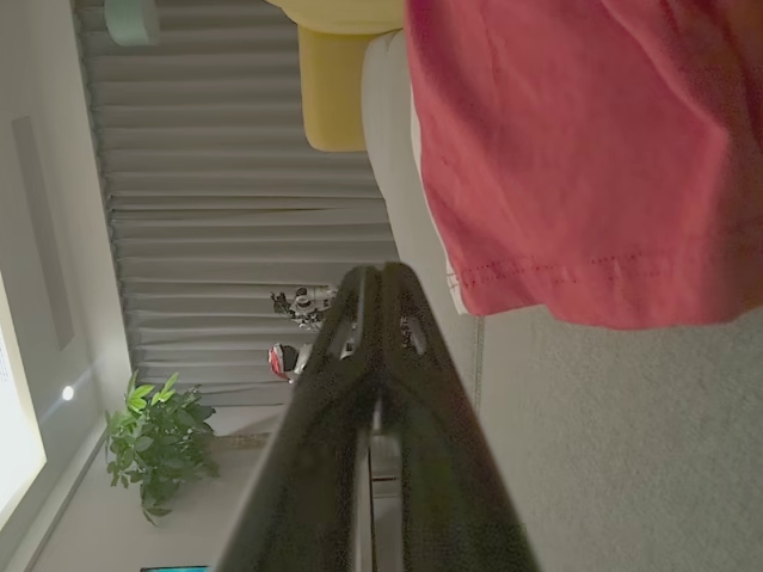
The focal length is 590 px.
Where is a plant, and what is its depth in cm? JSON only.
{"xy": [159, 429], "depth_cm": 362.7}
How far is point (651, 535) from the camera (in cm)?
22.0
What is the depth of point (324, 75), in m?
2.936
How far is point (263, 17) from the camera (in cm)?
368.1
